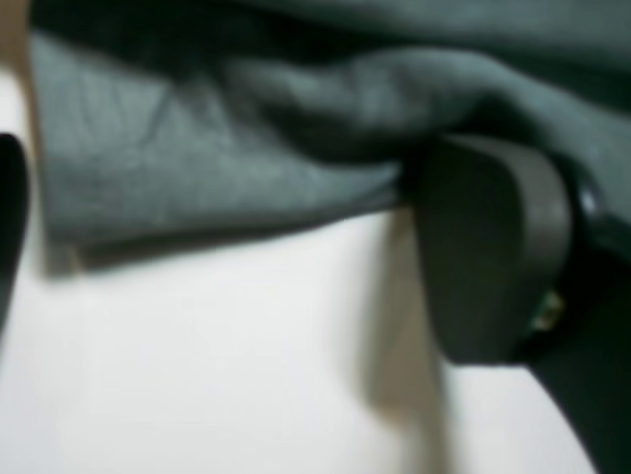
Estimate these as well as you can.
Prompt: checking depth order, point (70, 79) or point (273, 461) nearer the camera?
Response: point (70, 79)

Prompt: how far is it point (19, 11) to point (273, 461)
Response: 11.2 cm

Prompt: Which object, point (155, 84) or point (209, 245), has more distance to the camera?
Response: point (209, 245)

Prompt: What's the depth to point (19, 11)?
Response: 10.8 cm

